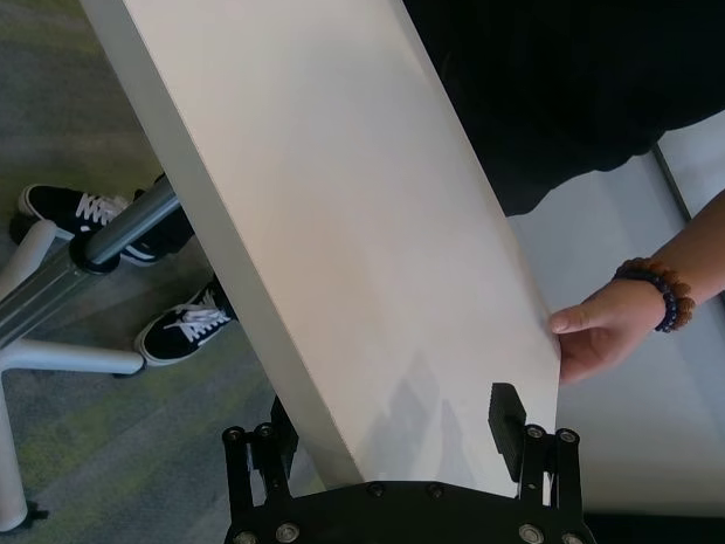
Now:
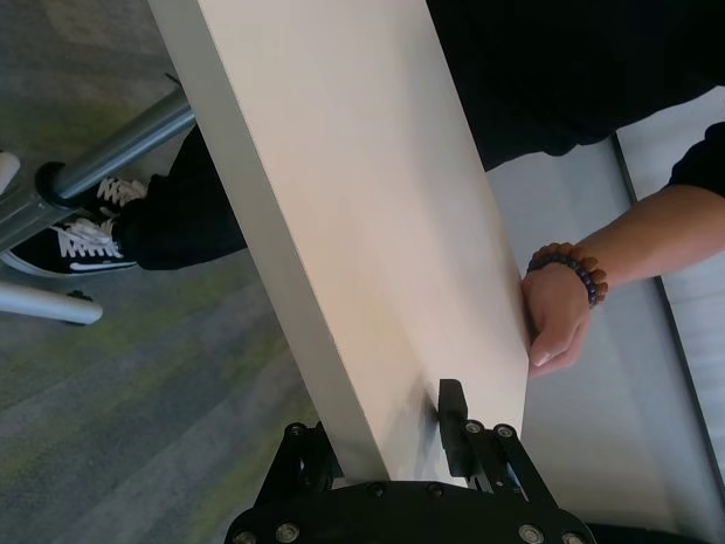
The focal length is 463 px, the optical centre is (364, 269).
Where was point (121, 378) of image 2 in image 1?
[208, 401]
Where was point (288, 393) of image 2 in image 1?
hidden
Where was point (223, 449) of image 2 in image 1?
[302, 462]
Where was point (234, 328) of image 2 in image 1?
hidden
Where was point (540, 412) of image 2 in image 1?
[602, 407]
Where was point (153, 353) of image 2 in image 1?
[233, 377]
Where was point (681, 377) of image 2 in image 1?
out of view
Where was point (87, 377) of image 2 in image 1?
[181, 401]
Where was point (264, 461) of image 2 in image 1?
hidden
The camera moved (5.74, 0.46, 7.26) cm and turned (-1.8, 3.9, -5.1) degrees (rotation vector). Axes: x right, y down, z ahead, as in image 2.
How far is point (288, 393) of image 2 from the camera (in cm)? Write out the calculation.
Match in image 1: hidden, so can't triangulate
Estimated depth ≈ 137.0 cm
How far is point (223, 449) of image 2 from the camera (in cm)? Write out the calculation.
Match in image 1: (302, 462)
Lens distortion: small
With the camera's turn undone = (302, 462) rotated by (1.8, -3.9, 5.1) degrees = (254, 440)
Disparity in x = 254 − 223 = 31 px
Pixels from centre = 254 − 364 = -110 px
Depth = (focal length × move right − pixels from centre × move ahead) ÷ disparity = (463 × 5.74 − (-110) × 7.26) ÷ 31 = (2657.62 − (-798.6)) ÷ 31 = 3456.22 ÷ 31 = 111.5 cm
